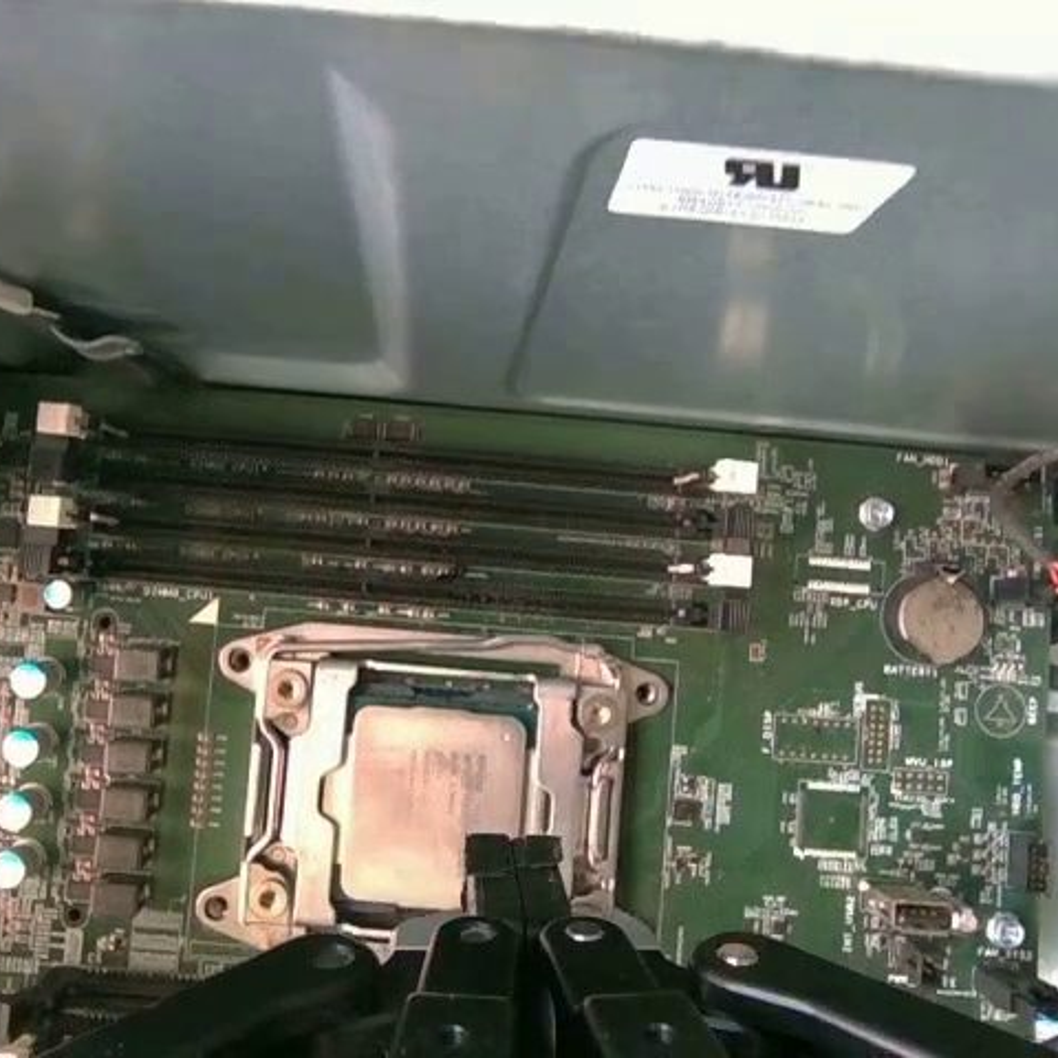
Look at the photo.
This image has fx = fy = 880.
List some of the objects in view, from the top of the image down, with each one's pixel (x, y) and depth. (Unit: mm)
- black RAM slot: [589, 474]; 203 mm
- cylindrical capacitor: [58, 596]; 193 mm
- cylindrical capacitor: [29, 679]; 191 mm
- cylindrical capacitor: [25, 746]; 189 mm

